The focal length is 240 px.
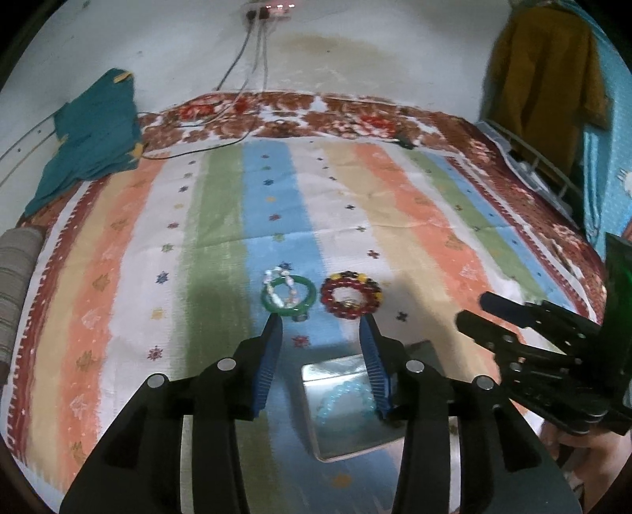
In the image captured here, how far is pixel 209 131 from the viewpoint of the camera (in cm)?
63.1

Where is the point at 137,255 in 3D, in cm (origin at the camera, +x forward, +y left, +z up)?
(31.5, 29.8, 0.9)

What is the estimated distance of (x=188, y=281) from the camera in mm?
304

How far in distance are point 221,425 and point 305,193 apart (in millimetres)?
459

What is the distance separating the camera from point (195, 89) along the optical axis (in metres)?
0.673

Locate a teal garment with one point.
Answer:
[95, 142]

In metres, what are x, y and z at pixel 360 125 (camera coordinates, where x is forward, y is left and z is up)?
(0.768, -0.145, 0.486)

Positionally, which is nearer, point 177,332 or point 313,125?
point 177,332

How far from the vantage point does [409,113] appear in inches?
34.84

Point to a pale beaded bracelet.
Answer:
(281, 286)

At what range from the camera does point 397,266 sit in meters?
0.375

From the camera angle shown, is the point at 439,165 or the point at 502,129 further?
the point at 502,129

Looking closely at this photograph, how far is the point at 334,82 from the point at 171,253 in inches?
35.46

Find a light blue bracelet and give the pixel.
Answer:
(348, 399)

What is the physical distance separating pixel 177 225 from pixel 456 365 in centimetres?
49.0

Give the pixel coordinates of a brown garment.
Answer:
(545, 71)

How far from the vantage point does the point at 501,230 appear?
52.2cm

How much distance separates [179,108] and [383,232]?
87.0 centimetres

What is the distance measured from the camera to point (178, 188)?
17.24 inches

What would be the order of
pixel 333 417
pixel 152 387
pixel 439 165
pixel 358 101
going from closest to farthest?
pixel 152 387, pixel 333 417, pixel 439 165, pixel 358 101

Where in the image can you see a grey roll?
(16,273)

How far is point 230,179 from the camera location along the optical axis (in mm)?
478
